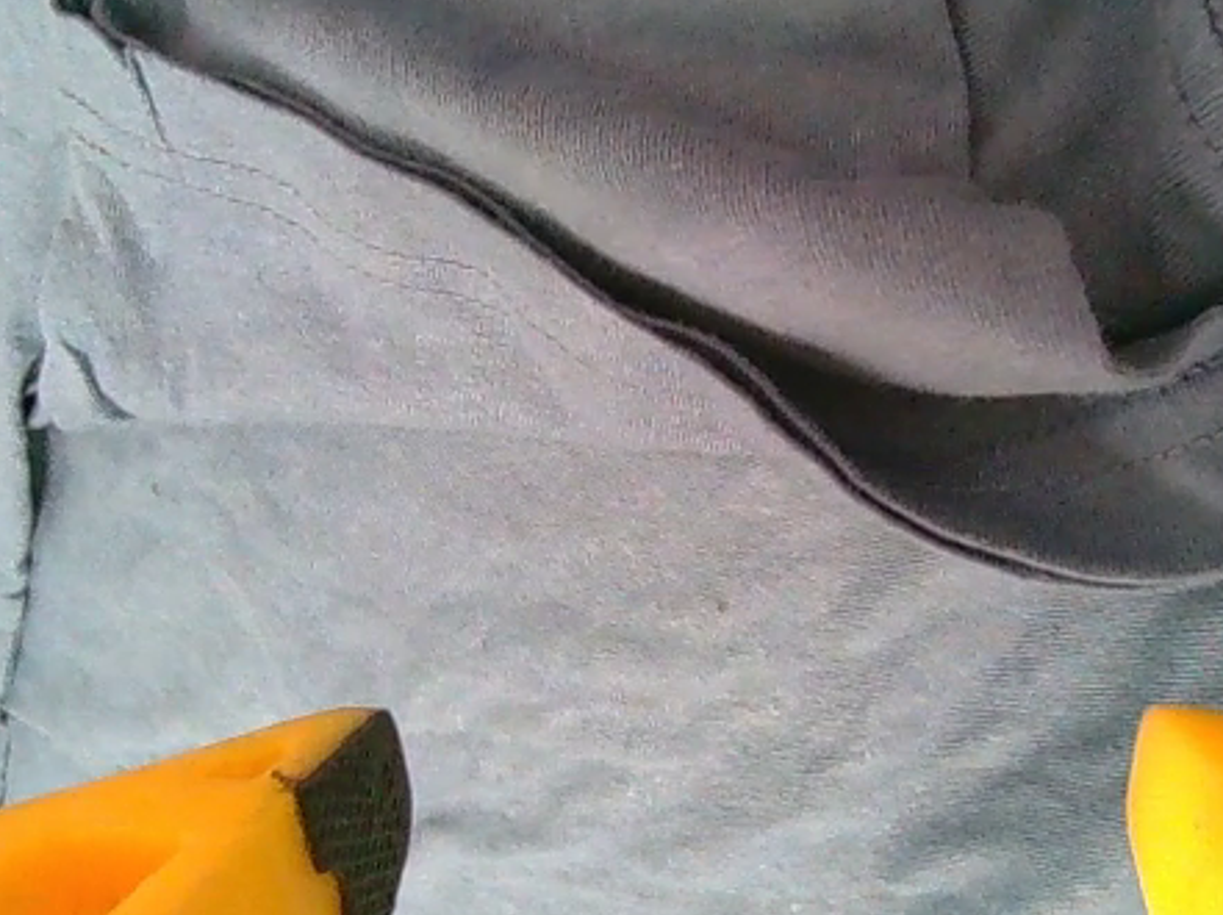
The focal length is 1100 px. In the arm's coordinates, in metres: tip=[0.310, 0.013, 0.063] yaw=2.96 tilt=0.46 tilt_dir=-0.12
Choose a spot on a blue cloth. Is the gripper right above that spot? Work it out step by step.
Blue cloth: pixel (769, 253)
Where the gripper would land: (956, 454)
Error right in the image ~ -0.012 m
Error up in the image ~ 0.034 m
Image right, in the arm's axes = (cos(yaw), sin(yaw)) = (cos(2.96), sin(2.96)) = (-0.984, 0.181)
Image up, in the arm's axes = (-sin(yaw), cos(yaw)) = (-0.181, -0.984)
Move = error right * image right + error up * image up = -0.012 * (-0.984, 0.181) + 0.034 * (-0.181, -0.984) = (0.006, -0.036) m
Goal = tip + move = (0.310, 0.013) + (0.006, -0.036) = (0.316, -0.023) m
Distance to move = sqrt(0.006**2 + (-0.036)**2) = 0.036 m
Lined up (within 0.02 m)? 0.036 >= 0.02, so no
